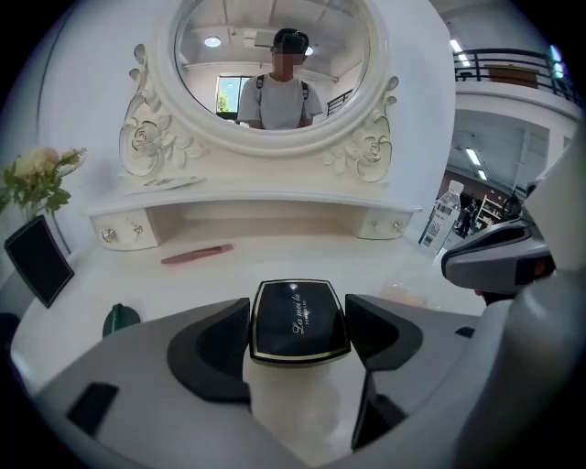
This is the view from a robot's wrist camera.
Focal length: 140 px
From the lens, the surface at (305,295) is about 10 centimeters away.
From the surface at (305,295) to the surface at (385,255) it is 22 centimeters.
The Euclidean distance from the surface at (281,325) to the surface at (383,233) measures 29 centimeters.
